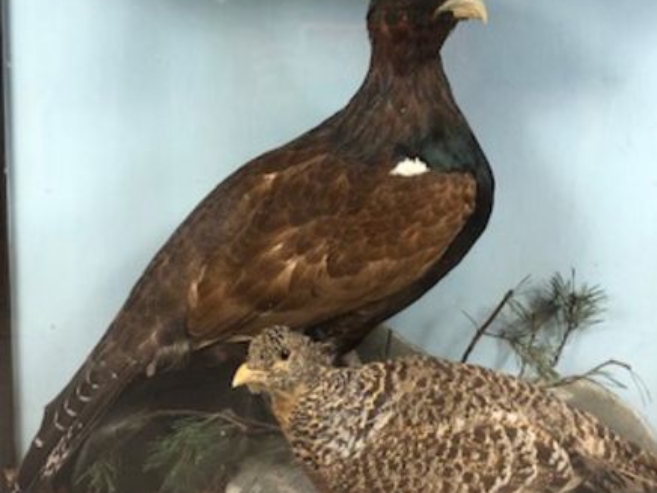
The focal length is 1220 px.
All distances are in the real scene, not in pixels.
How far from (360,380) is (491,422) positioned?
156 mm

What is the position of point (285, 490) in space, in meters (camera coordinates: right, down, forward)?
(-0.05, 0.29, 1.42)

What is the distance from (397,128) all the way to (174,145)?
250mm

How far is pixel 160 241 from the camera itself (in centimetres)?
139

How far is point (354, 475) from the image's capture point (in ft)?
4.45

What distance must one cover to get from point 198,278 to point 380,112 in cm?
28

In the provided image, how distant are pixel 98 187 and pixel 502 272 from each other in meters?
0.47

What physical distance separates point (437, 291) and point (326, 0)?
13.9 inches

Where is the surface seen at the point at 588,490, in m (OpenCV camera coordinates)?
(0.31, 0.29, 1.41)

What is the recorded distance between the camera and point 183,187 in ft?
4.52

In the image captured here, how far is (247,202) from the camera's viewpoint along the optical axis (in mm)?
1358

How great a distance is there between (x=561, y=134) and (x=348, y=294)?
0.99ft

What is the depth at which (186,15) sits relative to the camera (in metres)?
1.33

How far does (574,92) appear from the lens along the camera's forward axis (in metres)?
1.36

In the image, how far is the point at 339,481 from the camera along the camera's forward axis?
136cm

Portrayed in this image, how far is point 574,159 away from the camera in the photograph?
4.50ft

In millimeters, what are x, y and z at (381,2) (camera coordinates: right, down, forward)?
(58, -263, 1313)

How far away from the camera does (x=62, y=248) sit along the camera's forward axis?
1409mm
